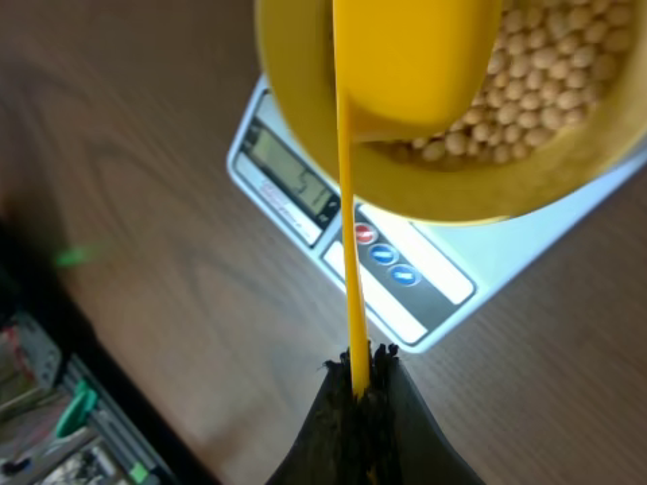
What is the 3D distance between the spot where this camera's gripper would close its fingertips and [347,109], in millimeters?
66

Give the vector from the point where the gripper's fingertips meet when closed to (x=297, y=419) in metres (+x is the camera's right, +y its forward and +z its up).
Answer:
(-0.024, 0.208, -0.088)

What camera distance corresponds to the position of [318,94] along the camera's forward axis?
0.494 ft

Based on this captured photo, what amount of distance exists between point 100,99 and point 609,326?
1.124 feet

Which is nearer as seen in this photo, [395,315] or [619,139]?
[619,139]

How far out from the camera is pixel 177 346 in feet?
1.15

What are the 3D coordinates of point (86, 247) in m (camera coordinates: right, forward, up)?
(-0.197, 0.380, -0.004)

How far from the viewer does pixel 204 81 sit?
0.27 m

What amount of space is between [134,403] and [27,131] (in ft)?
0.82

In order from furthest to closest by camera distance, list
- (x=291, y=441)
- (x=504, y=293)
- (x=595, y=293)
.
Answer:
(x=291, y=441), (x=504, y=293), (x=595, y=293)

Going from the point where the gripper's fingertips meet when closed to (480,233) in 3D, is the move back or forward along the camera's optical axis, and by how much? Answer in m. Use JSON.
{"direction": "forward", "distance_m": 0.084}

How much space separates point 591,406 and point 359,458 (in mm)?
187

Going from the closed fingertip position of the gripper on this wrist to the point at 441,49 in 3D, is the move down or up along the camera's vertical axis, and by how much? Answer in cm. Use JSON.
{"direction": "up", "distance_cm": 7.9}

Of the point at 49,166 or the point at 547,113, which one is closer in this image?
the point at 547,113

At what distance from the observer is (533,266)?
193 mm

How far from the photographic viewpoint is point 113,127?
1.046 feet

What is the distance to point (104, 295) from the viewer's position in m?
0.39

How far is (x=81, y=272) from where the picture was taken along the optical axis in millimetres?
394

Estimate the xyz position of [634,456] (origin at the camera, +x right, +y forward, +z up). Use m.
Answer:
(0.144, 0.191, -0.099)

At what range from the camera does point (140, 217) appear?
1.087ft

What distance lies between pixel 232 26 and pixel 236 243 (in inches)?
5.02

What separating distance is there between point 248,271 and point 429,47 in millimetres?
212

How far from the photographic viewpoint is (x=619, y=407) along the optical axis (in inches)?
7.43

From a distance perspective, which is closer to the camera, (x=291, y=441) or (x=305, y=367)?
(x=305, y=367)

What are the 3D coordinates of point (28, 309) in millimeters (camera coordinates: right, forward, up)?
(-266, 414, -61)

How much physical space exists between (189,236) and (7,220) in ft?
0.82

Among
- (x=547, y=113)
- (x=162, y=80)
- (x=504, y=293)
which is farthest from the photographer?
(x=162, y=80)
